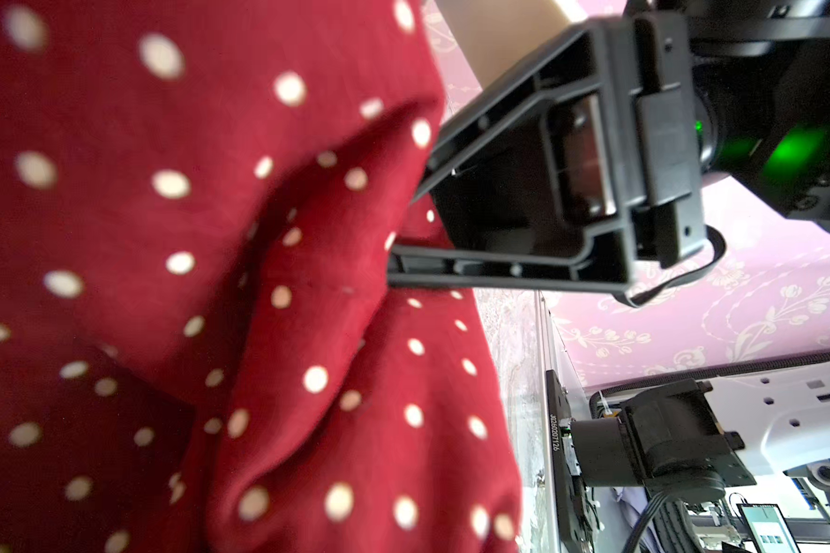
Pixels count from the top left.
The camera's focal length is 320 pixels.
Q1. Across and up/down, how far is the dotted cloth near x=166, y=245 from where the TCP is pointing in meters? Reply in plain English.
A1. You'd go 0.035 m left and 0.071 m up.

